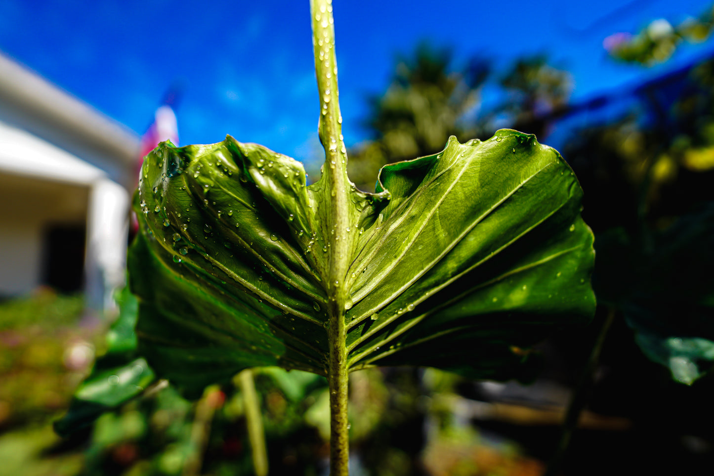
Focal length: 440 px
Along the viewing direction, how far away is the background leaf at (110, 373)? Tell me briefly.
About 37.2 cm.

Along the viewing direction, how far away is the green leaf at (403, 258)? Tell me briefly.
About 26.4 cm.

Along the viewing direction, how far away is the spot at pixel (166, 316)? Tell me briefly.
About 31.0 cm.

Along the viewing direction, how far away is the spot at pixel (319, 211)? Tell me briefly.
About 24.2 cm.

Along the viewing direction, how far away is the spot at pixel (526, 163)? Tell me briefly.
About 25.5 cm.

